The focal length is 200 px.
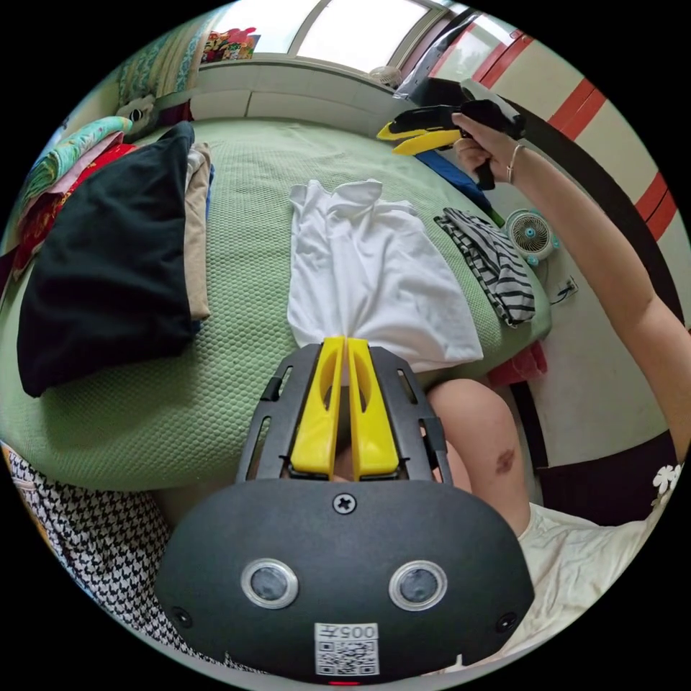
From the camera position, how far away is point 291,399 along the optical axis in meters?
0.08

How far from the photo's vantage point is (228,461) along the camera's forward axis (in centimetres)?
17.3

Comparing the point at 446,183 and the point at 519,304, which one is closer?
the point at 519,304

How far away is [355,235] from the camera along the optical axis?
306 mm

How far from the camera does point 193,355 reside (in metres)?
0.18

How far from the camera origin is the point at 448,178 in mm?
864

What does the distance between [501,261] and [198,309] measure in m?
0.57

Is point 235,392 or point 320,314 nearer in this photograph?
point 235,392

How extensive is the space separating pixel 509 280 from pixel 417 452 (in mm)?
498

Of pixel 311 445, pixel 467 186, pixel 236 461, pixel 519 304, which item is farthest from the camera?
pixel 467 186

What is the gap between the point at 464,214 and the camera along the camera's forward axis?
44.4 centimetres

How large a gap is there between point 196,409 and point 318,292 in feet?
0.64

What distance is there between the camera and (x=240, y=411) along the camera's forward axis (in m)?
0.18

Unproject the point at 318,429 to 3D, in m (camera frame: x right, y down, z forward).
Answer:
(-0.012, 0.030, 0.074)

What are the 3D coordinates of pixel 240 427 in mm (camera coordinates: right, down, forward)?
(-111, 77, 178)

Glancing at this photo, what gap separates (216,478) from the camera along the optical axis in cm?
17.2

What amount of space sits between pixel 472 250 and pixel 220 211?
0.53m

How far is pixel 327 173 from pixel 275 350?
18.49 inches

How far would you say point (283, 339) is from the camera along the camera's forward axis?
218 mm

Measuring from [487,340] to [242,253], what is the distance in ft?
1.47

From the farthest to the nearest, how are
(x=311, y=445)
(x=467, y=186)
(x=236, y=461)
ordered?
(x=467, y=186), (x=236, y=461), (x=311, y=445)

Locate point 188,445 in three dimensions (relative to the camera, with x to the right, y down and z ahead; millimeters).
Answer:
(-164, 97, 153)

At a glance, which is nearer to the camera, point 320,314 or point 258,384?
point 258,384
